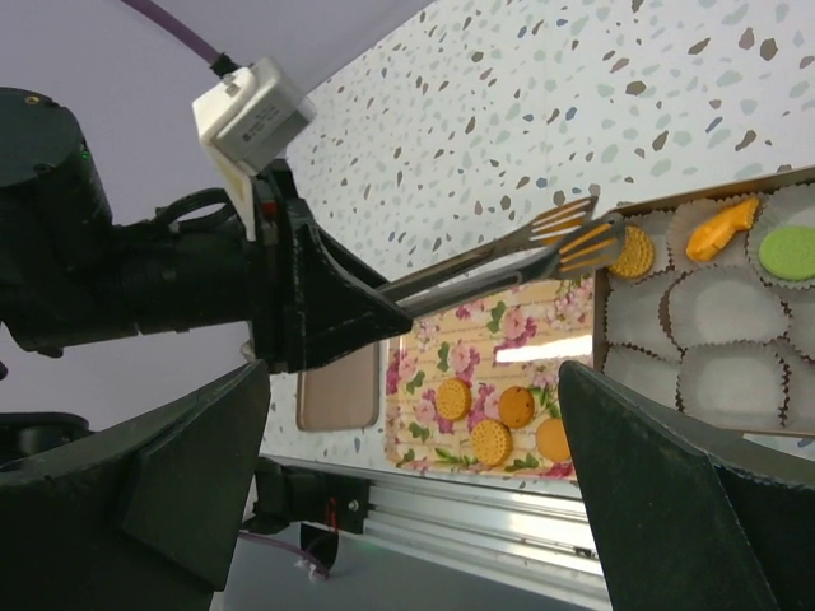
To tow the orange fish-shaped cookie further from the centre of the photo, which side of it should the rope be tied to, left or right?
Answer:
right
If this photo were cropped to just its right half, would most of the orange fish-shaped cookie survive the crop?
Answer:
yes
